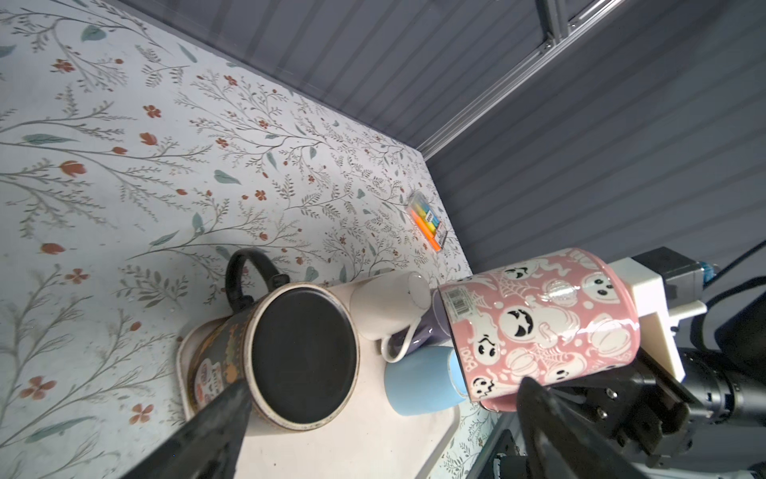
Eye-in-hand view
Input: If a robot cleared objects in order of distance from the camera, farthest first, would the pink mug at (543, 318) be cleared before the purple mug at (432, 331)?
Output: no
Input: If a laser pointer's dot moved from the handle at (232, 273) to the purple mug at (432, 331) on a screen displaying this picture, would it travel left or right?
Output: right
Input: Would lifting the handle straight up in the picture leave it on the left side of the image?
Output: yes
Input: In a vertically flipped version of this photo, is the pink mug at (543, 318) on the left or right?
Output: right
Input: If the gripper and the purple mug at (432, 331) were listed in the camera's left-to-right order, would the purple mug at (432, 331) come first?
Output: no
